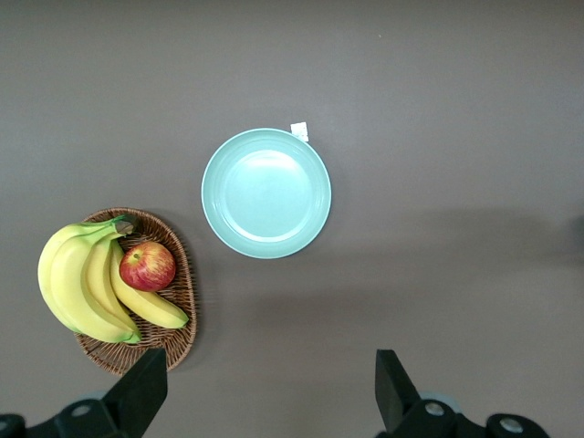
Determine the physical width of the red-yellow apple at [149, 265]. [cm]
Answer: About 7.1 cm
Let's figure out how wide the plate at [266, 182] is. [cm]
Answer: About 19.7 cm
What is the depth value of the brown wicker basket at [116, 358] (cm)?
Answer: About 57.9 cm
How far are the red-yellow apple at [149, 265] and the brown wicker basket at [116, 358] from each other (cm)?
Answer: About 19.4 cm
